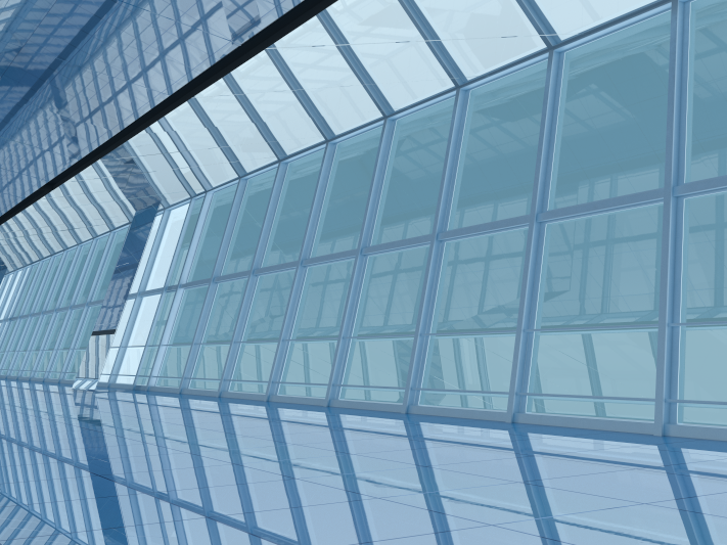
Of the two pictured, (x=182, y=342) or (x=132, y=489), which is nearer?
(x=132, y=489)

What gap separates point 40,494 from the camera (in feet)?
18.4

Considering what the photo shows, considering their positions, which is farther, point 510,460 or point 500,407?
point 500,407

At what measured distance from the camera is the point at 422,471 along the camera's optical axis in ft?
21.0

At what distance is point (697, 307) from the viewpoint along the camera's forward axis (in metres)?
52.6

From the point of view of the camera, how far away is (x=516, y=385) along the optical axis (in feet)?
34.2

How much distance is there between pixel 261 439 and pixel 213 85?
143 inches

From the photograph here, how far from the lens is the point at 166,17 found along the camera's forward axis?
7.73 meters

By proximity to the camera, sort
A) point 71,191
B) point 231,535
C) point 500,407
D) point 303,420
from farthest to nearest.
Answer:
point 500,407, point 71,191, point 303,420, point 231,535

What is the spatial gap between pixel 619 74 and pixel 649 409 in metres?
18.7

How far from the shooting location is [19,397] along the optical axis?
60.1ft

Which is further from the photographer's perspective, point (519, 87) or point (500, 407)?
point (519, 87)

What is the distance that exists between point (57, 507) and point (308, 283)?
34330 mm

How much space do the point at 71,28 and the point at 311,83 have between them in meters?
3.19

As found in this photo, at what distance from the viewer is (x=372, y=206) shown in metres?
14.4

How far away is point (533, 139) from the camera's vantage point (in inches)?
1951

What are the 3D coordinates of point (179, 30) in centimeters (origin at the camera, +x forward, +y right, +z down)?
(797, -176, -225)

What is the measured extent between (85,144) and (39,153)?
4.29 ft

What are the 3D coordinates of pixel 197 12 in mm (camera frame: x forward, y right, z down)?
(7540, -1503, -2292)

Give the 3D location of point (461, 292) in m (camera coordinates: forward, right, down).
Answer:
(44.65, 4.76, 0.83)

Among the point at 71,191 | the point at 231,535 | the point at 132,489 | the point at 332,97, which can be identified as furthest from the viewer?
the point at 71,191

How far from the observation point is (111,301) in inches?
859

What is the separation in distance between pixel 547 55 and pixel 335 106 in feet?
10.2
